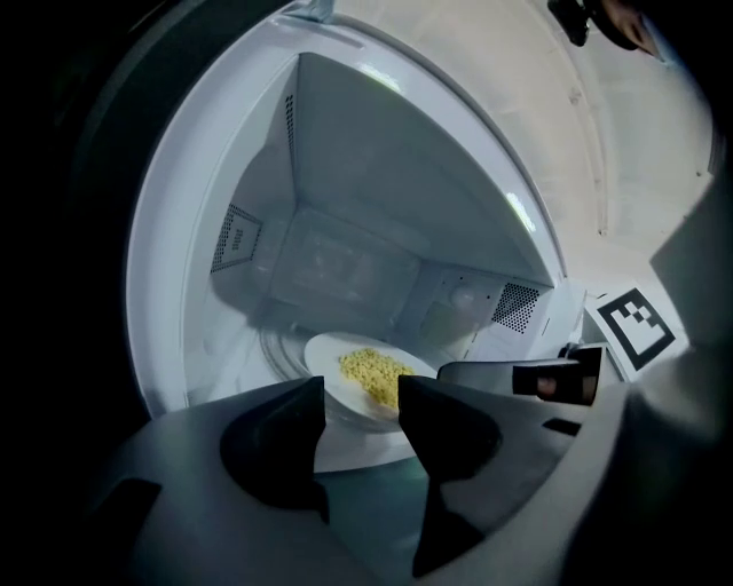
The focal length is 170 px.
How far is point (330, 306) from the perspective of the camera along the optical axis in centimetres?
33.7

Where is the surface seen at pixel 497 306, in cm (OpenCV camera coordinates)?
(18.4, 1.9, 20.7)

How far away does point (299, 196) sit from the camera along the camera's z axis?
222 mm

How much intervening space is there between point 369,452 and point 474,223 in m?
0.203

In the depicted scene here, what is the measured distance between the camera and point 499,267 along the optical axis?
0.195 meters

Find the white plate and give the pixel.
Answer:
[333,359]

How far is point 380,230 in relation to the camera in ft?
1.002

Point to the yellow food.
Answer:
(370,370)

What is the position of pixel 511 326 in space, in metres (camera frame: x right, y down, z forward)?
(0.188, 0.044, 0.183)

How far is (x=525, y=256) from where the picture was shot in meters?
0.124

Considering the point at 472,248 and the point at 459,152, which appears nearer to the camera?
the point at 459,152

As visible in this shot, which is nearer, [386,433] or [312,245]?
[386,433]

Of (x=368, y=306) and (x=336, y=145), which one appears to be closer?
(x=336, y=145)

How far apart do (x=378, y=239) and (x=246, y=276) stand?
9.56 inches

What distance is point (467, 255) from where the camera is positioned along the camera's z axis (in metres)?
0.225

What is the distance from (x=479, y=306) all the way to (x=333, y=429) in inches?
9.62

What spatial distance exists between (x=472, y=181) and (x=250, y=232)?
210mm

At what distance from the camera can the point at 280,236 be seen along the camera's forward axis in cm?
25.8

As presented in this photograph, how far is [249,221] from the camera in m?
0.149
